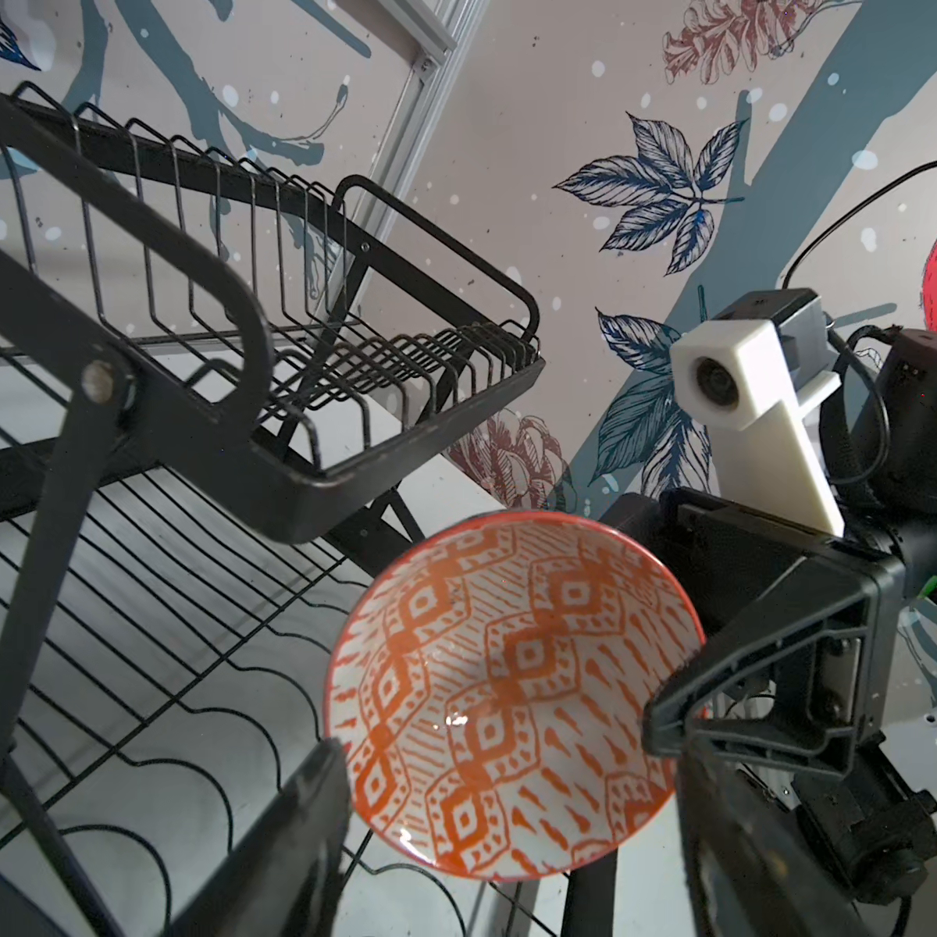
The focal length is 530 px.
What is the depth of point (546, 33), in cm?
64.0
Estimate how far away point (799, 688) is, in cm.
17.0
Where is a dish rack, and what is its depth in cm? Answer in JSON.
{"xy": [119, 753], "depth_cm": 25.4}
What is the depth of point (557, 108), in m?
0.653
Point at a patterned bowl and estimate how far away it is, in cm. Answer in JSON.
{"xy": [514, 639], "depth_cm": 17.8}
